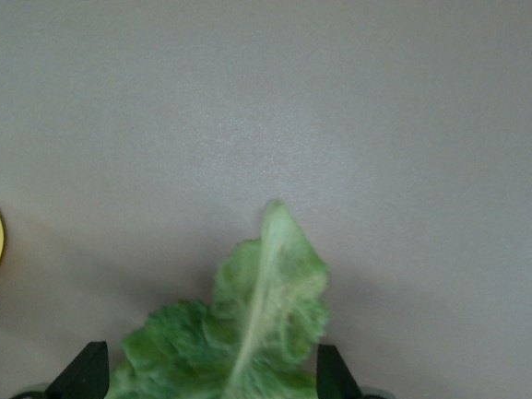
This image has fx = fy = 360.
1. Tell me if the tool tip is pointed at the lettuce leaf with no more than 1.6 inches of miss. Return a boolean.
True
2. Robot self-check: advance 2 inches in gripper direction; still short of the lettuce leaf? Return a boolean.
False
